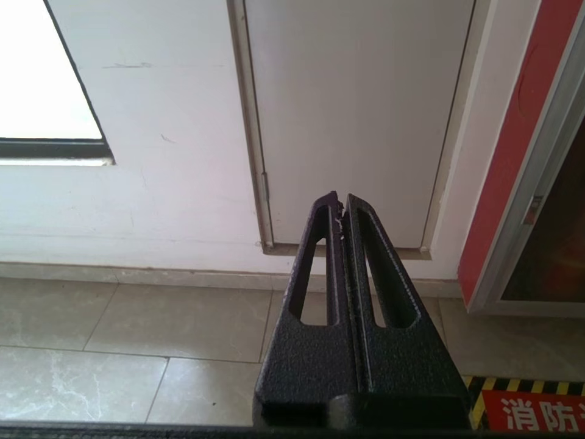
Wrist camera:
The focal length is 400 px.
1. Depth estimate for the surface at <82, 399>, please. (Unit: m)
1.22 m
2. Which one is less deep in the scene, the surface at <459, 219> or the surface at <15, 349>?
the surface at <459, 219>
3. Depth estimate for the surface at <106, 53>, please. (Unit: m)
0.97 m
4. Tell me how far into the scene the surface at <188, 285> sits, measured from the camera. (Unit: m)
1.50 m
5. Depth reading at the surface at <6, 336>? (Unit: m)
1.41 m
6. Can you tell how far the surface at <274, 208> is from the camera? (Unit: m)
1.27 m
